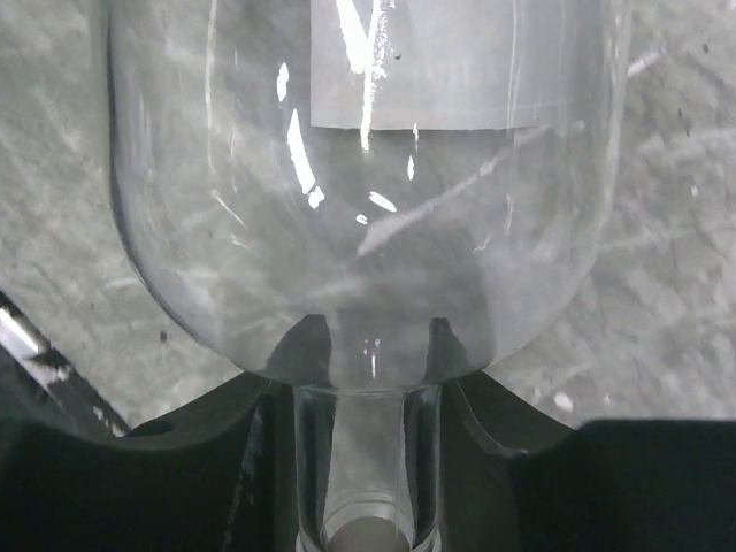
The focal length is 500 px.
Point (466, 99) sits 0.146 meters from the camera.
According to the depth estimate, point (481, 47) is 0.143 meters from the camera.
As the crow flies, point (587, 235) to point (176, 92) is 0.134 meters.
